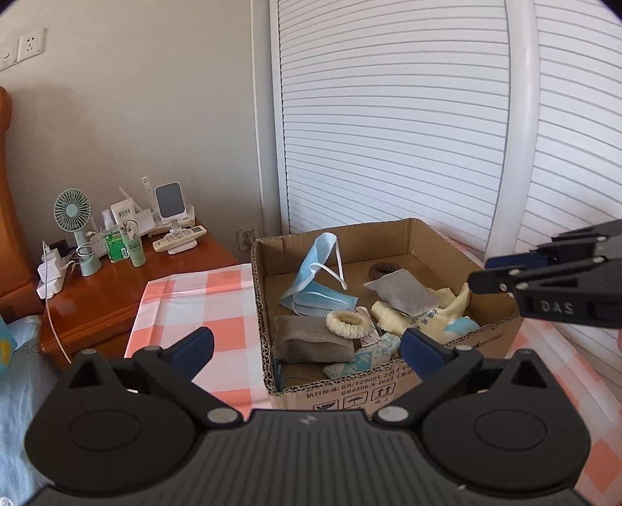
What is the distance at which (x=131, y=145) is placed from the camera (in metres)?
0.683

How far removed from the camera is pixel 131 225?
54.4 cm

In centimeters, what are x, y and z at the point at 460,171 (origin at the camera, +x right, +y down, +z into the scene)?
(28.7, -16.8, 47.1)

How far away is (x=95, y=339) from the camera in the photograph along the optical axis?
1.430 ft

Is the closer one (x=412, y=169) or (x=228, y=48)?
(x=412, y=169)

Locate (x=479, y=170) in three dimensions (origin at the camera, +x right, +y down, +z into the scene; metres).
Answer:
(0.311, -0.163, 0.437)

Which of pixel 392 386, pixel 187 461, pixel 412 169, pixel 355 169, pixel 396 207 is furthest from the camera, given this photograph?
pixel 355 169

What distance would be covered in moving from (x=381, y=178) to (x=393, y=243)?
264mm

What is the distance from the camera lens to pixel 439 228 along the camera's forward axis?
1.835ft

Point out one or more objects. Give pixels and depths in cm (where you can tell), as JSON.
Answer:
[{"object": "grey cloth", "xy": [402, 293], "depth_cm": 33.0}, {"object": "checked tablecloth", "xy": [186, 307], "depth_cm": 38.1}, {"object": "matt brown corrugated cardboard box", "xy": [388, 233], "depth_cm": 43.1}, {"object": "cream scrunchie", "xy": [347, 322], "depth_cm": 30.2}, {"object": "nightstand", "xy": [113, 295], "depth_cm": 49.3}, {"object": "blue face mask", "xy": [315, 288]}]

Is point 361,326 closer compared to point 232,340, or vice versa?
point 361,326

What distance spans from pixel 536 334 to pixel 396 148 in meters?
0.459

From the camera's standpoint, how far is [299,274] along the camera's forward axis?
1.124 feet

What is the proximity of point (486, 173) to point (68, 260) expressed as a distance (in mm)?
963

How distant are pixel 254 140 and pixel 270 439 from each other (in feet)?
3.244

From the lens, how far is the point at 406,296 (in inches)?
12.80

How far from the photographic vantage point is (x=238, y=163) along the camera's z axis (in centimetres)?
92.5

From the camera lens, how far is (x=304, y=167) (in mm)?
870
